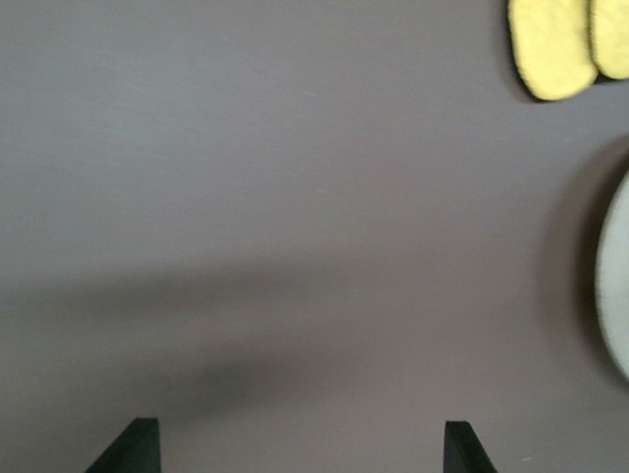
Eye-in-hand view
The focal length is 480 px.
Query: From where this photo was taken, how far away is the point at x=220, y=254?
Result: ~0.365 metres
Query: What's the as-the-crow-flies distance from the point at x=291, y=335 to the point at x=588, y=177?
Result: ~0.325 metres
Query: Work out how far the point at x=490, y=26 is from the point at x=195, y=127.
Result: ~0.266 metres
